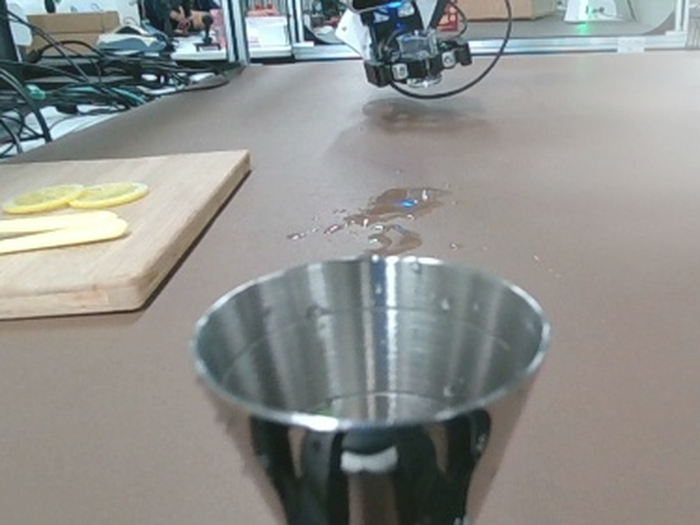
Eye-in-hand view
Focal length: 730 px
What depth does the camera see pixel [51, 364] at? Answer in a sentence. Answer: Looking through the camera, pixel [51, 364] is about 35.7 cm away.
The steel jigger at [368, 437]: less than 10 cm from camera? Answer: yes
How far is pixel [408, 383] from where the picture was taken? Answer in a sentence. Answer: From the viewpoint of this photo, pixel [408, 383] is 12.6 cm away.
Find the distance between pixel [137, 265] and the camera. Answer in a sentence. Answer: Pixel [137, 265] lies at roughly 42.1 cm from the camera.
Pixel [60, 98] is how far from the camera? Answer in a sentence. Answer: The image puts pixel [60, 98] at a depth of 120.4 cm.
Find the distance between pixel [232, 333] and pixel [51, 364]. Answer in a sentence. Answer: Pixel [232, 333] and pixel [51, 364] sit about 27.8 cm from each other.
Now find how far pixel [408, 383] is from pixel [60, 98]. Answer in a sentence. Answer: From pixel [60, 98] to pixel [408, 383] it is 120.6 cm.
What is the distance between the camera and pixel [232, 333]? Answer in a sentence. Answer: The range from the camera to pixel [232, 333] is 11.0 cm.
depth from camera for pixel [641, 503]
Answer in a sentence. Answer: Seen from the camera, pixel [641, 503] lies at a depth of 22.4 cm.
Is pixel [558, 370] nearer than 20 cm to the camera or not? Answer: no
